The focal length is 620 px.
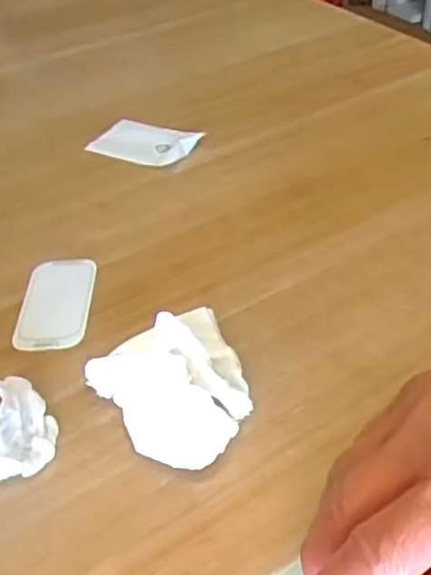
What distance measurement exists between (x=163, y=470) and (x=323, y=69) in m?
0.465

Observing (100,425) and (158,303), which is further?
(158,303)

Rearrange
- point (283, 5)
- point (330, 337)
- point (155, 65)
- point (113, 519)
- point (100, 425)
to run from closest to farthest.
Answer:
point (113, 519), point (100, 425), point (330, 337), point (155, 65), point (283, 5)

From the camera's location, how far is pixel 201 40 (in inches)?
27.69

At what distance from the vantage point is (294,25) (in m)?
0.705

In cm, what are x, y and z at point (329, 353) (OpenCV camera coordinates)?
(6.3, 3.6, 33.9)

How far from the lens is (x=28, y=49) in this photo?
28.81 inches

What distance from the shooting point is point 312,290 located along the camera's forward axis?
0.379 metres

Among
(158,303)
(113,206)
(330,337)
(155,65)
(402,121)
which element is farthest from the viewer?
(155,65)

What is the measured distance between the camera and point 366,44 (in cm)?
64.5

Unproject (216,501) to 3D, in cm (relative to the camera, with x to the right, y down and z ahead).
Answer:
(0.1, 9.8, 28.1)

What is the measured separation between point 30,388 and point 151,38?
1.711ft

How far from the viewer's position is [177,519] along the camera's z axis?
0.276 meters

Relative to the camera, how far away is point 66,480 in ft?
0.969

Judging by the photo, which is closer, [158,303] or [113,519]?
[113,519]

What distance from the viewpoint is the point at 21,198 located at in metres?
0.483

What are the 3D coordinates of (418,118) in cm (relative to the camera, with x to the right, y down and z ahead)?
(17.4, -14.5, 52.3)

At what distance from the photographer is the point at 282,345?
1.142 ft

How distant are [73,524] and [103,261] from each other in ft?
0.612

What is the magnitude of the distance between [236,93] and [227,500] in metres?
0.426

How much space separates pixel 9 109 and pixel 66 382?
0.371 metres

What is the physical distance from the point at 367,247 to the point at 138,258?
0.502ft
